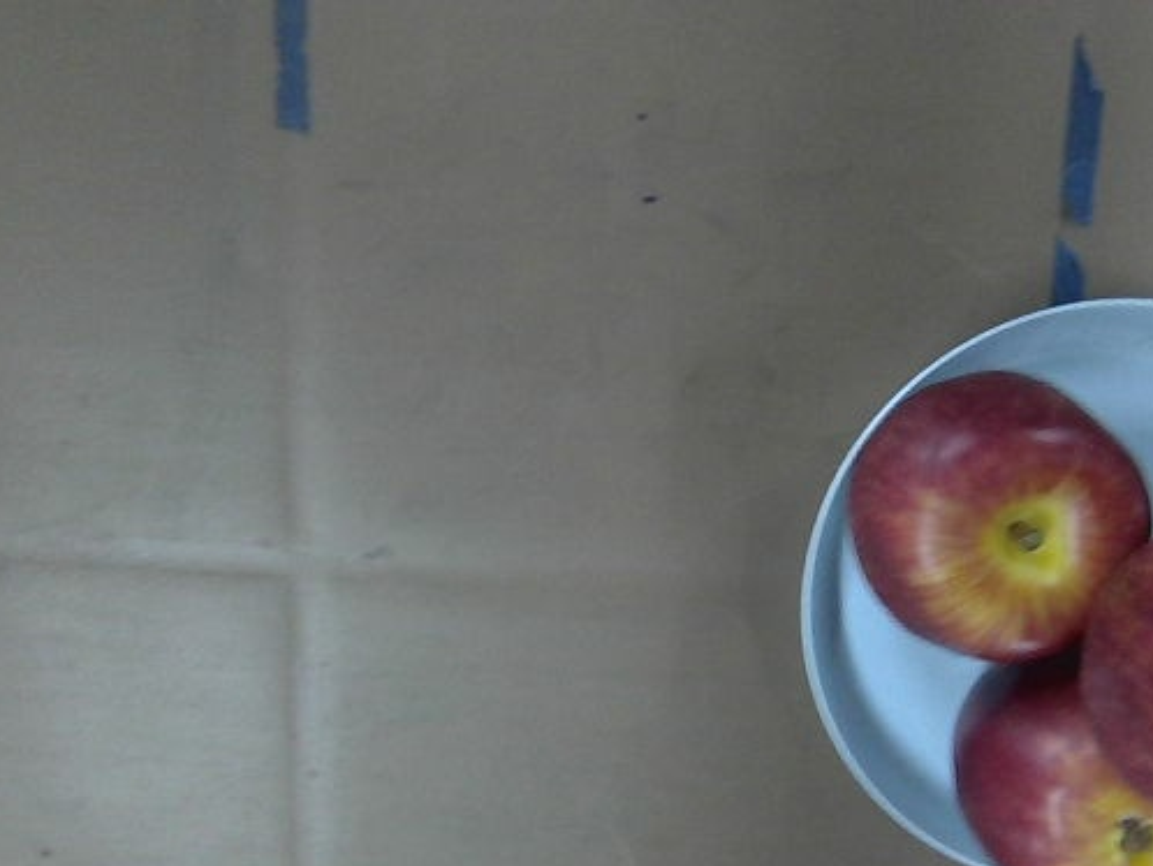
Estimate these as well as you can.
Is it left or right that the apple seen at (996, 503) needs to move in order to be horizontally centred in the image?
a) left b) right
-> a) left
With the gripper fingers opening to 10cm, is the apple narrow enough to fit between them?
a) No b) Yes
-> b) Yes
